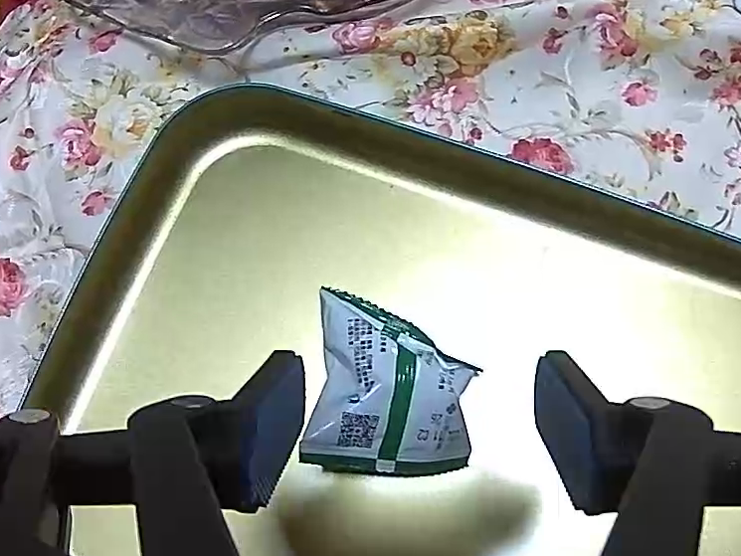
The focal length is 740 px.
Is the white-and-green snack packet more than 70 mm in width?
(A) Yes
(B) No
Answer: B
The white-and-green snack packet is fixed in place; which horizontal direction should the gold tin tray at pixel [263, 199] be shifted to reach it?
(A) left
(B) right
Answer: B
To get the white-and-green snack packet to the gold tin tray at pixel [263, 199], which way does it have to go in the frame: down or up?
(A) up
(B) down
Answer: A
